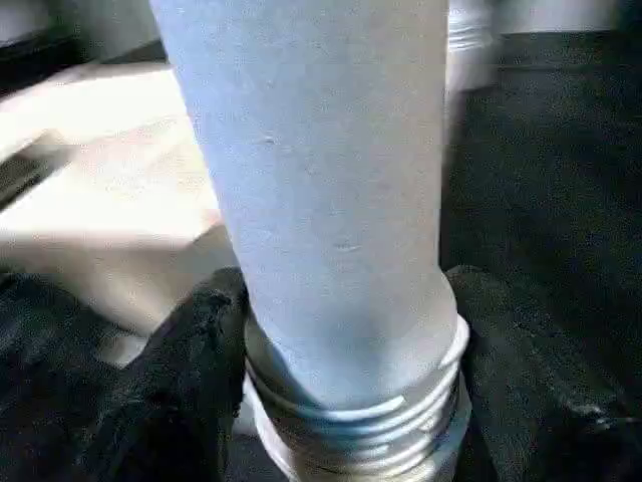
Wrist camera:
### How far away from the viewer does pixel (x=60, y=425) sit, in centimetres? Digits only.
15.6

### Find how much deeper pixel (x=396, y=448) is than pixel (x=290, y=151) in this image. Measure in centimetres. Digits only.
2.8

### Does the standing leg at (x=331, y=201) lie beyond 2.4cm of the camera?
yep

